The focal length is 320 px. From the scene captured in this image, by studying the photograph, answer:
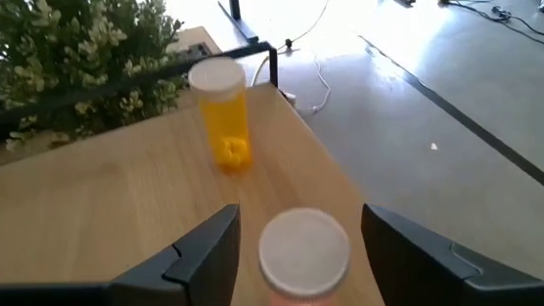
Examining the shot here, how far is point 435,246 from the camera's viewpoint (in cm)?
7.2

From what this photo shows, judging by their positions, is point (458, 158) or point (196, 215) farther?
point (458, 158)

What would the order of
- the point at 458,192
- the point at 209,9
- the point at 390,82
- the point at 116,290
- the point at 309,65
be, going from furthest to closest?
1. the point at 209,9
2. the point at 309,65
3. the point at 390,82
4. the point at 458,192
5. the point at 116,290

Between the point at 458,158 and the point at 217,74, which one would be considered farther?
the point at 458,158

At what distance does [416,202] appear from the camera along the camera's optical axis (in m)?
1.326

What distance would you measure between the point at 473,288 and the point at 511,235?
1494 millimetres

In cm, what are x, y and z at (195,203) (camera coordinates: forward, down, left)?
(17.3, 2.8, 4.2)

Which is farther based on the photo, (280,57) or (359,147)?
(280,57)

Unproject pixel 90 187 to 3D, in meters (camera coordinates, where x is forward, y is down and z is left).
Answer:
(0.184, 0.020, 0.105)

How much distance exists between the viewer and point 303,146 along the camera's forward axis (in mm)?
198

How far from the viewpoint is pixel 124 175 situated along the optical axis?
0.189 metres

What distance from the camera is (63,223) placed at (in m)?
0.168

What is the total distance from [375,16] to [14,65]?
8.439ft

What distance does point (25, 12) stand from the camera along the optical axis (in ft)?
0.815

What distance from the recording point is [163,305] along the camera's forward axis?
49 mm

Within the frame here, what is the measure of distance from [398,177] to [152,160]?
1389mm

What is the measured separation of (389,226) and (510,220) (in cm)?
151.4

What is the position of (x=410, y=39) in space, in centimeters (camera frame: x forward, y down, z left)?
(218.8, -78.2, -95.6)

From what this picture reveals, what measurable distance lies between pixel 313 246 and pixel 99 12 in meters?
0.248

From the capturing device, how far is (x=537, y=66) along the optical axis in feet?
6.314

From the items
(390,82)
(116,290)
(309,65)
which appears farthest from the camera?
(309,65)

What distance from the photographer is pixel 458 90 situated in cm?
180.9

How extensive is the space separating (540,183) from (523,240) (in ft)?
1.103
